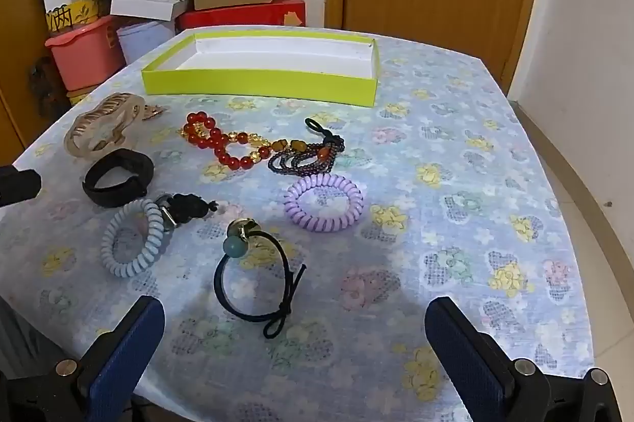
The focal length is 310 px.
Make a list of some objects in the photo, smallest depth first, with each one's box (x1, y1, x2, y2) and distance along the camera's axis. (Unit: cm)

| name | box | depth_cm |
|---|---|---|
| black cord bracelet | [214, 221, 306, 339] | 16.0 |
| light blue coil hair tie | [101, 198, 164, 278] | 18.8 |
| purple coil hair tie | [284, 173, 363, 232] | 20.6 |
| beige hair claw clip | [64, 93, 163, 160] | 22.8 |
| black wristband | [83, 148, 154, 208] | 23.2 |
| black beaded bracelet | [268, 118, 345, 177] | 24.6 |
| red bead bracelet | [181, 111, 271, 170] | 26.6 |
| pink plastic bin | [45, 15, 125, 92] | 72.3 |

